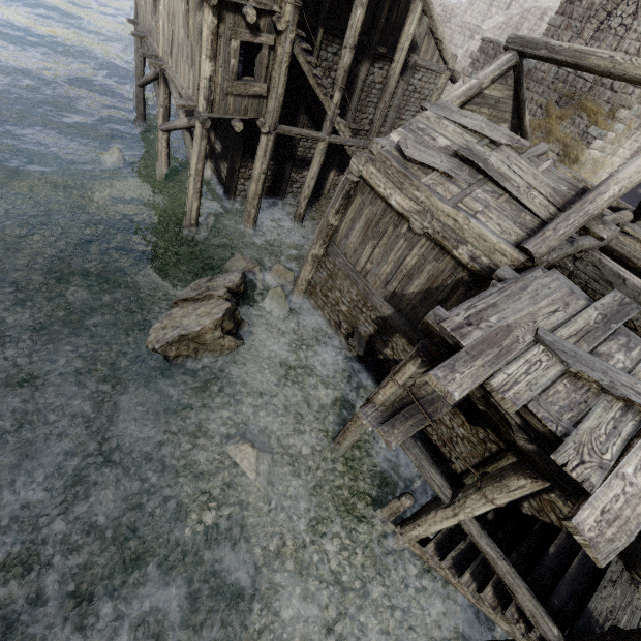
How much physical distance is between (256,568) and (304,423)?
330cm

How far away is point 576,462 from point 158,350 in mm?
8159

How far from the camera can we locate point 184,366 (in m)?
9.25

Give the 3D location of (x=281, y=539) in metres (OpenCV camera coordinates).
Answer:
(-0.83, 4.68, 7.09)

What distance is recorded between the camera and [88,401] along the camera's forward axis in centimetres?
794

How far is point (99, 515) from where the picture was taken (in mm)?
6527

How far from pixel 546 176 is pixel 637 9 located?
1448 cm

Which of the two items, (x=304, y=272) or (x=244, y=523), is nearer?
(x=244, y=523)

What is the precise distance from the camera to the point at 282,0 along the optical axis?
917 cm

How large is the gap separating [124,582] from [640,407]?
8692mm

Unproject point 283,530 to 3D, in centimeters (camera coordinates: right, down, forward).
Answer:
(-80, 457, 719)

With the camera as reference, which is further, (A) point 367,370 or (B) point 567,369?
(A) point 367,370

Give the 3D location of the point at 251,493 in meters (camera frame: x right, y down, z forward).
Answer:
(-1.57, 3.95, 7.54)

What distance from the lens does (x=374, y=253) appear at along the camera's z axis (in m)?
8.89

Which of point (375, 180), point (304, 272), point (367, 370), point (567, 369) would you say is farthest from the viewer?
point (304, 272)

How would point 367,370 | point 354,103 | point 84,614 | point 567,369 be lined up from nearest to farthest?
point 567,369 < point 84,614 < point 367,370 < point 354,103

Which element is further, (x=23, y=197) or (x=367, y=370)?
(x=23, y=197)

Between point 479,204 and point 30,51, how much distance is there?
2949 centimetres

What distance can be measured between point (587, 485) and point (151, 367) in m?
9.26

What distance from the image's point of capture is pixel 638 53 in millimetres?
13880

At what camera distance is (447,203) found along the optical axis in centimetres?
709

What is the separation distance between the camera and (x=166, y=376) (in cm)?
893

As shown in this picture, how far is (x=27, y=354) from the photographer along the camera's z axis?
8322 mm
